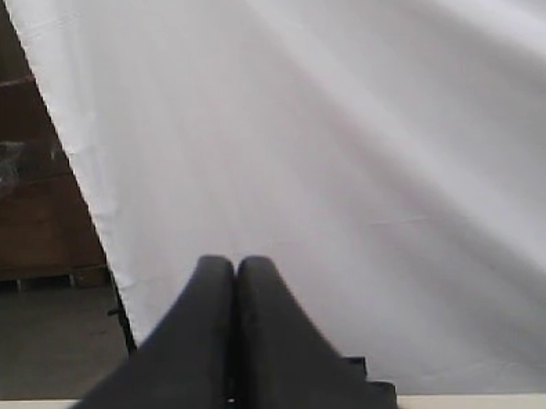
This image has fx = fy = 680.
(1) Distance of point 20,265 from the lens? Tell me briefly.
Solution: 332.2 cm, roughly.
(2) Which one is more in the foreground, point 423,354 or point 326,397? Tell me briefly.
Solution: Should be point 326,397.
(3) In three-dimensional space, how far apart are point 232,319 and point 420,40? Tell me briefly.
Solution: About 66.1 cm, straight-line.
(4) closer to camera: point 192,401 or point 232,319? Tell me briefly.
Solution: Point 192,401 is the nearer one.
